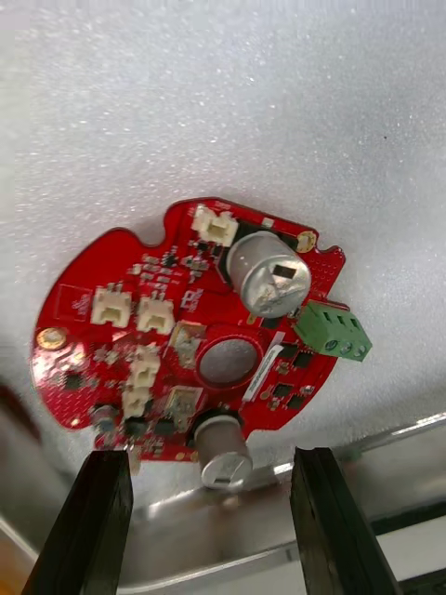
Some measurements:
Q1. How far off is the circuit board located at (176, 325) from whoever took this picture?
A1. 3.9 inches

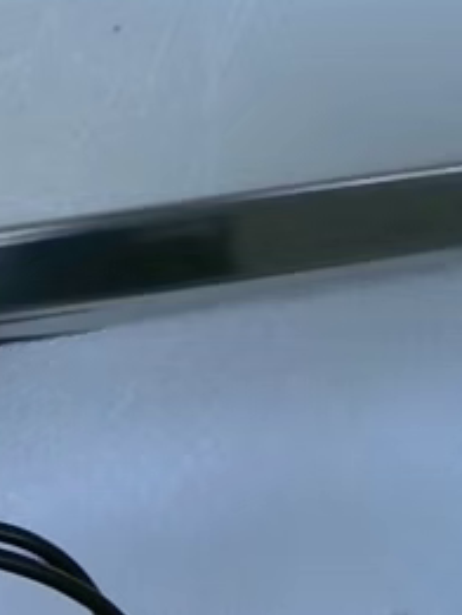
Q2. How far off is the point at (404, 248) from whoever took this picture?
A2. 5.5 inches

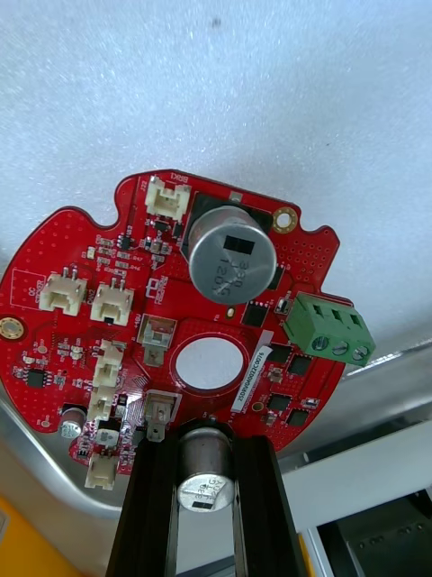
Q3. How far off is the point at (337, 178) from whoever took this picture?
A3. 5.1 inches

